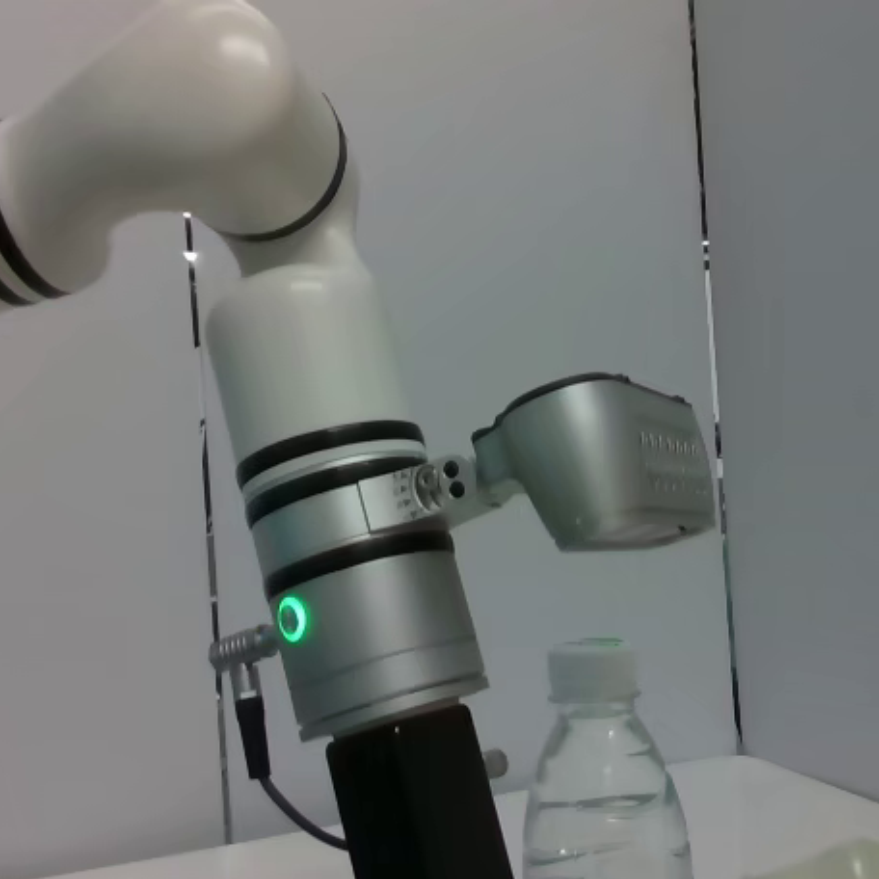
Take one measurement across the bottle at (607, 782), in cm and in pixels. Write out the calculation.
Real size ≈ 5.1 cm
Endpoints: (532, 782), (673, 782)
Size in the image = 673 - 532 = 141 px
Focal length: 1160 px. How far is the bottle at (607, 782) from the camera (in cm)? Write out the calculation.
Distance = focal length × real size / size in the image = 1160 × 5.1 / 141 = 42.0 cm
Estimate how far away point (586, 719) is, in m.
0.412
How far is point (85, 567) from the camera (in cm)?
80.7
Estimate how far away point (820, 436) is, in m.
0.851
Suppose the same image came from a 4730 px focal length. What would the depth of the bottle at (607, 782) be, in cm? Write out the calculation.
Distance = focal length × real size / size in the image = 4730 × 5.1 / 141 = 171.1 cm
